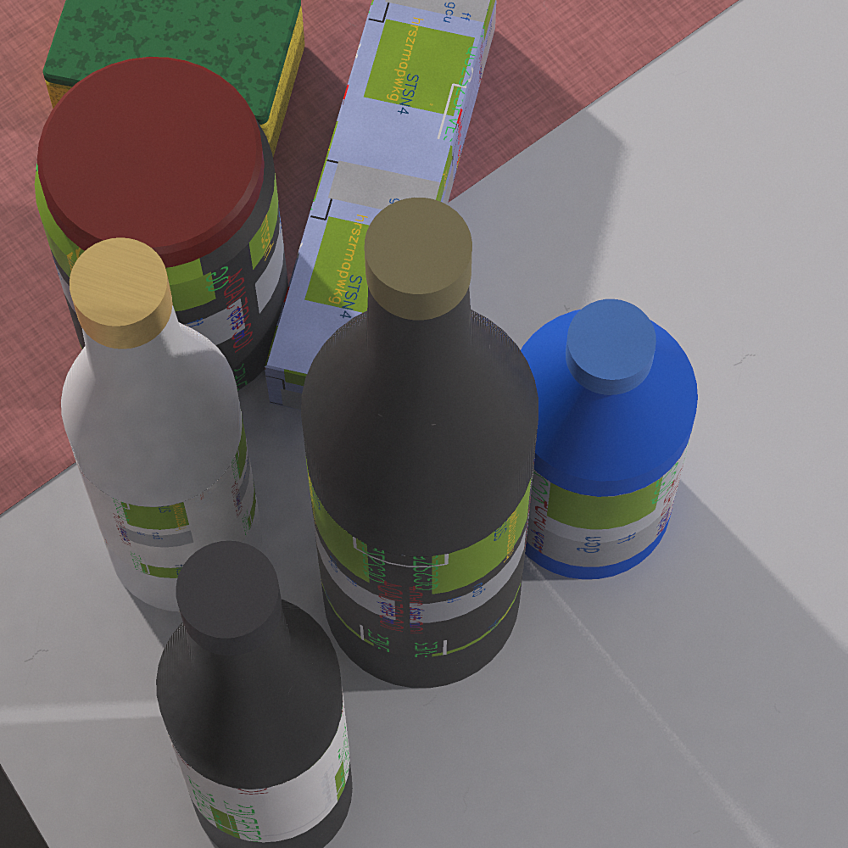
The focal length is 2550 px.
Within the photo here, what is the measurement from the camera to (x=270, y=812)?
2.850 ft

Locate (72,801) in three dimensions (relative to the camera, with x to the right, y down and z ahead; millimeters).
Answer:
(-132, 141, 954)

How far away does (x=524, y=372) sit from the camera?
808 millimetres

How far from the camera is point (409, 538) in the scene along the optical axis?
2.676ft

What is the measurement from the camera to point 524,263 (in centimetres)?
103.9

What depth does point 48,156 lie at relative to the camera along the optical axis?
904 mm

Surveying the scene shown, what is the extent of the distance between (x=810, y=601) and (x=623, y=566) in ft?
0.24

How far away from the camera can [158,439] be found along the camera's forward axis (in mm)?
840

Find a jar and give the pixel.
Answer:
(171, 195)

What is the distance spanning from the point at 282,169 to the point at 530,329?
0.12 metres

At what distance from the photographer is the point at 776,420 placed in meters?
1.01

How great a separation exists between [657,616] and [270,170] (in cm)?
22.8

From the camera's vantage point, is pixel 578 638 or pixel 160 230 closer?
pixel 160 230

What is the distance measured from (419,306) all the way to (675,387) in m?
0.20

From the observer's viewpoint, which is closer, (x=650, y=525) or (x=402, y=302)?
(x=402, y=302)

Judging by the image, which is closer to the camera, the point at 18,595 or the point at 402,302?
the point at 402,302

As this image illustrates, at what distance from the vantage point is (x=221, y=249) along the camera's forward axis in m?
0.91

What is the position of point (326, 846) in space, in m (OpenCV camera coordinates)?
(-0.036, 0.157, 0.947)
